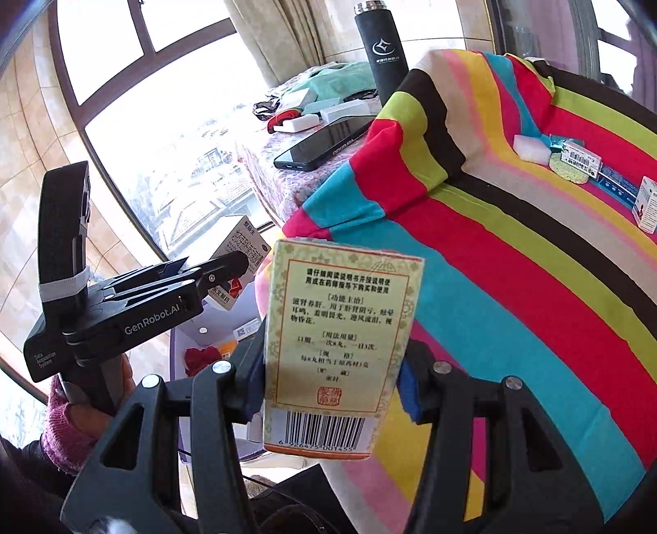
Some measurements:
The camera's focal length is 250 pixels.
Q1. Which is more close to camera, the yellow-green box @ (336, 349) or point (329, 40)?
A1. the yellow-green box @ (336, 349)

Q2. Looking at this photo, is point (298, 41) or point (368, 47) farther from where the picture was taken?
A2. point (298, 41)

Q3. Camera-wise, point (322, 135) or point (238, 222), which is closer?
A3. point (238, 222)

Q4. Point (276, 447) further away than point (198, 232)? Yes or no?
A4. no

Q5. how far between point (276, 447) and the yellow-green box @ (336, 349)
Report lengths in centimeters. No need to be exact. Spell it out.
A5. six centimetres

